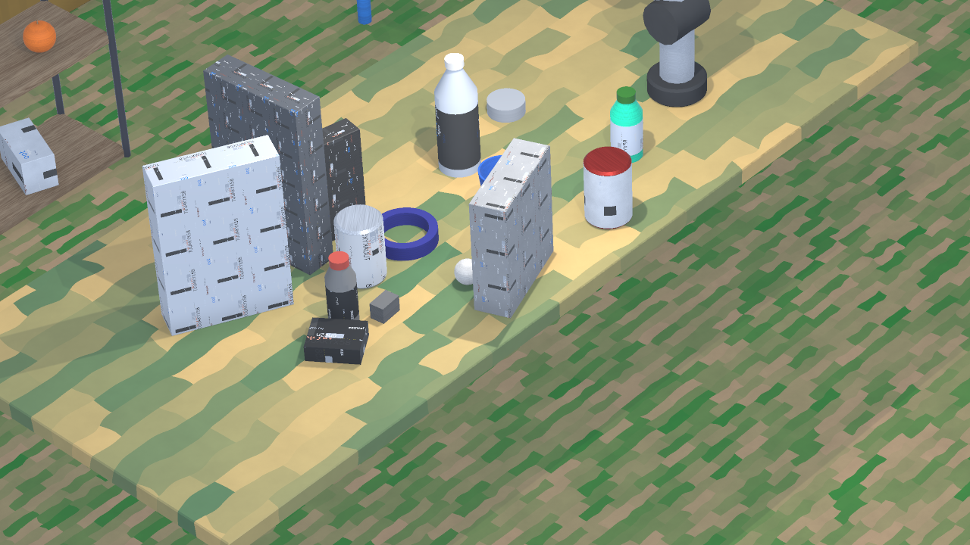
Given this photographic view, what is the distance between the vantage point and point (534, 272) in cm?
486.5

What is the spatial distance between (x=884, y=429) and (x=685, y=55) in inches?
31.93

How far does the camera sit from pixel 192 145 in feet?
20.601

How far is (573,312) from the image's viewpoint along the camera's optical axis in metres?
5.831

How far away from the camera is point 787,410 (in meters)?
5.596

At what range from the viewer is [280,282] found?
4.818m

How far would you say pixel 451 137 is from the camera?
5.040 m

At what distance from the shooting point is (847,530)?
535.3 centimetres

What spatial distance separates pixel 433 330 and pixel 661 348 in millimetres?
1029

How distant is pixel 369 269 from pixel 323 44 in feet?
5.752

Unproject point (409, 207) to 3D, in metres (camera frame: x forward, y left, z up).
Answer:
(4.990, 0.117, 0.100)

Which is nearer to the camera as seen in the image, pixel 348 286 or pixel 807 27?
pixel 348 286

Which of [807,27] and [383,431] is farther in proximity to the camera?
[807,27]

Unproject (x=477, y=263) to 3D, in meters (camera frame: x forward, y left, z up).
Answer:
(4.764, 0.011, 0.014)

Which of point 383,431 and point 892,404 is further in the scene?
point 892,404

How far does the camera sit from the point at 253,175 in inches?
184.39

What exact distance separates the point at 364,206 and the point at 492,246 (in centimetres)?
23.7
